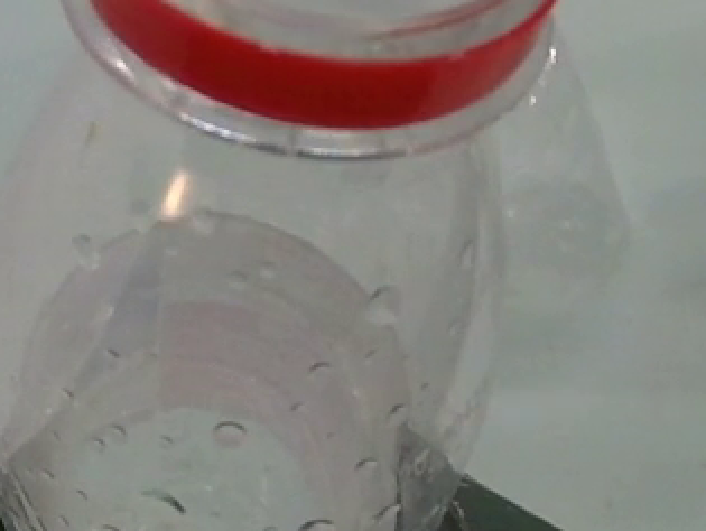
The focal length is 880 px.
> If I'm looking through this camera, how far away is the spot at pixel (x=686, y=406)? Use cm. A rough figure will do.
37 centimeters
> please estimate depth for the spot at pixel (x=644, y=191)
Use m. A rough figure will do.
0.41 meters
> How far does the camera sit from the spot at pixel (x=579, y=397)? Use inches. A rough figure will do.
15 inches
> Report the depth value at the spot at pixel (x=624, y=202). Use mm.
414 millimeters
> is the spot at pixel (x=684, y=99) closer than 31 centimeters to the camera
nope
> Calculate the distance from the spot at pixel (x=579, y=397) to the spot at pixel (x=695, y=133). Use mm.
127 millimeters
